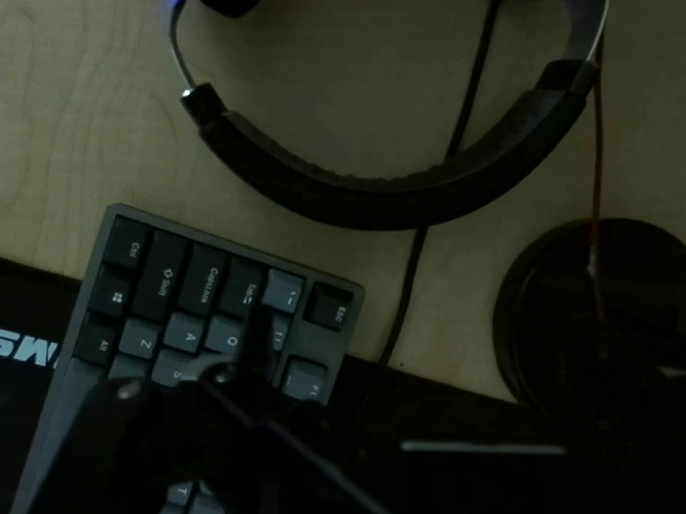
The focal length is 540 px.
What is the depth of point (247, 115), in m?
0.274
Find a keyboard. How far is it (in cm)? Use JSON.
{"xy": [206, 273], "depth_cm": 25.2}
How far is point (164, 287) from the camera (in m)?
0.251
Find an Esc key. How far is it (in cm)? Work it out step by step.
Pixel: (327, 304)
Endpoints: (309, 300), (347, 313)
Size in pixels = sqrt((347 - 309)**2 + (313 - 300)**2) = 40 px
Real size ~ 2.0 cm
Depth = focal length * real size / size in pixels = 540 * 2.0 / 40 = 27.0 cm
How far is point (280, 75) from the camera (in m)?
0.273
